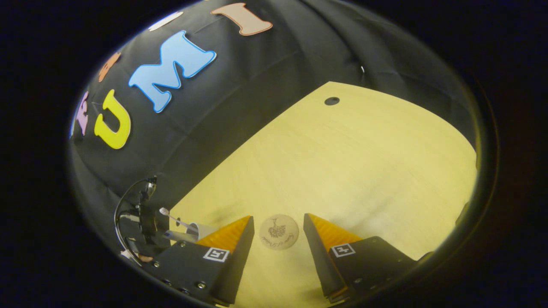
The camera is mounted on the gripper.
**Question:** Okay, pixel <227, 220> versus pixel <235, 102>: which one's closer to the camera?
**Answer:** Going with pixel <227, 220>.

**Question:** Say the depth of pixel <377, 167>. Give it in centimetres.
**Answer:** About 21.6 centimeters from the camera.

**Question:** Which one is deeper in the image, pixel <382, 213> or pixel <381, 117>?
**Answer:** Farther: pixel <381, 117>

**Question:** From where this photo was taken, how far away is pixel <187, 209> in centimetres?
**Answer:** Its depth is about 50.0 centimeters.

**Question:** What's the spatial distance between pixel <227, 220> and pixel <377, 167> in centimetres?
**Answer:** About 40.5 centimeters, straight-line.

**Question:** Is pixel <180, 125> more distant from the camera than 100 centimeters?
**Answer:** No.

